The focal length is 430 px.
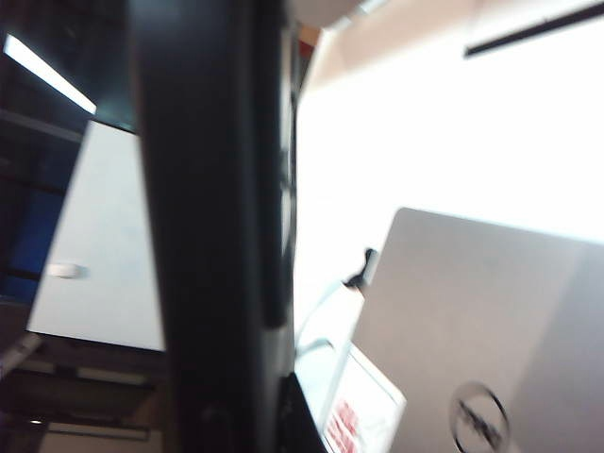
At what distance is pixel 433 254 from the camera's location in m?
0.31

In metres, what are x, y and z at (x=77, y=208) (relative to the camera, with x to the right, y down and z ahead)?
(-0.743, -0.055, 1.396)

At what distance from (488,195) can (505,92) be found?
82 millimetres

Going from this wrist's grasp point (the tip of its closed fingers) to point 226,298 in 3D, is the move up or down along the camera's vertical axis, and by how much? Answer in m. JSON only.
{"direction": "up", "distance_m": 0.027}

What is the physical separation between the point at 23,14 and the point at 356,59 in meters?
4.00

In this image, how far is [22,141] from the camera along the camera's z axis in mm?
3530

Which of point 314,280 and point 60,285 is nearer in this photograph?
point 314,280

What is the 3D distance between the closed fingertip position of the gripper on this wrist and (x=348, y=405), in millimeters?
289

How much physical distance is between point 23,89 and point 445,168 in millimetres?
4133

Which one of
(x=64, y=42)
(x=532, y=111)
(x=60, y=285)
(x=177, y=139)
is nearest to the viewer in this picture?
(x=177, y=139)

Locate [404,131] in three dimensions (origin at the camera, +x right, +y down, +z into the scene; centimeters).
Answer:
(10.1, -9.8, 44.8)

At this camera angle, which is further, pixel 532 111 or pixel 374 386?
pixel 374 386

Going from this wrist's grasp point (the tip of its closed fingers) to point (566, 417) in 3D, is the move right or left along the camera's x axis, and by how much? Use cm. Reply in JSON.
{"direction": "right", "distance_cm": 12.6}

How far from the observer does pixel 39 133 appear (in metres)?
3.58

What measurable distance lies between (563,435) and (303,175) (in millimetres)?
565

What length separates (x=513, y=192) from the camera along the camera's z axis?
288mm

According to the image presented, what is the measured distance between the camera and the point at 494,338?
0.797 feet

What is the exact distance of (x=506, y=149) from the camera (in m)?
0.31

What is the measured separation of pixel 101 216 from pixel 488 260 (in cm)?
140.3

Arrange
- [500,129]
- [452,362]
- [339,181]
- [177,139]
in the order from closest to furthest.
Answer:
1. [177,139]
2. [452,362]
3. [500,129]
4. [339,181]

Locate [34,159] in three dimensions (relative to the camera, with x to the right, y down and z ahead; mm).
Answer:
(-2263, -540, 3573)

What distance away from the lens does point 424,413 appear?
0.28m

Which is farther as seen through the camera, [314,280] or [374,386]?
[314,280]

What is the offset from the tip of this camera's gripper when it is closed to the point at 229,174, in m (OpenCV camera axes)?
(-0.001, -0.044, -0.040)

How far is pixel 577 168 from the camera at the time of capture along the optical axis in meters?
0.25

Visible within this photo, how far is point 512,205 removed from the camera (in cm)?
28.5

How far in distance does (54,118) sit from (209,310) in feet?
13.90
